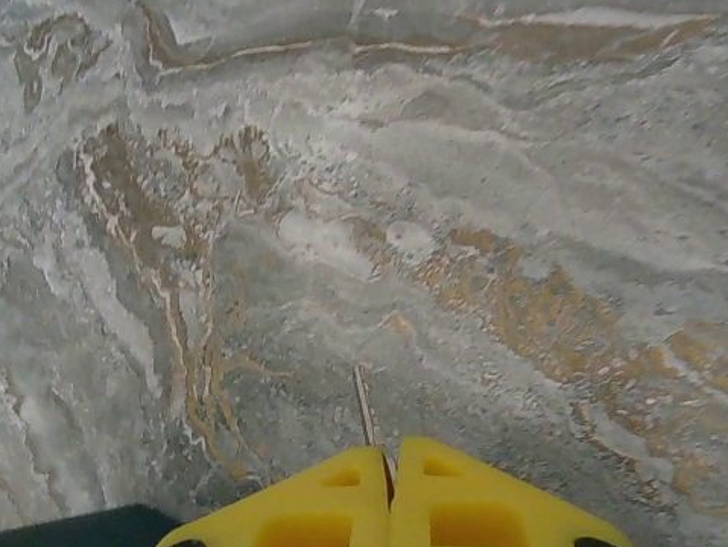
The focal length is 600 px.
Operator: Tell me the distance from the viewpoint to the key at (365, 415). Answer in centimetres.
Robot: 18.0 centimetres
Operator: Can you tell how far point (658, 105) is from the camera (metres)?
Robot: 0.173 metres
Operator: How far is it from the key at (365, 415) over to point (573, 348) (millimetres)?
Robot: 64 millimetres
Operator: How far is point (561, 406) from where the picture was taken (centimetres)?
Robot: 16.5 centimetres
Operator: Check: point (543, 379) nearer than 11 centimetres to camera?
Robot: no
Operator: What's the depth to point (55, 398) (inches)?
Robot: 8.9 inches
